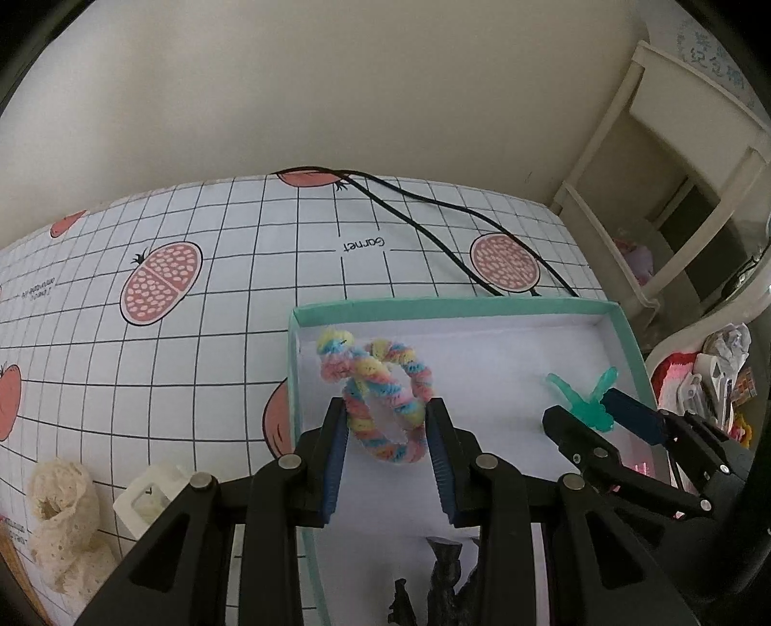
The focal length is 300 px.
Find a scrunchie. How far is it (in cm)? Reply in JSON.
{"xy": [365, 368], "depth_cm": 10.8}
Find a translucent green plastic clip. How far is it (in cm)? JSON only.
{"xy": [590, 411], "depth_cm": 14.5}
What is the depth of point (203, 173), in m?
0.268
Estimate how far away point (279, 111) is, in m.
0.232
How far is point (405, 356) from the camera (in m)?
0.121
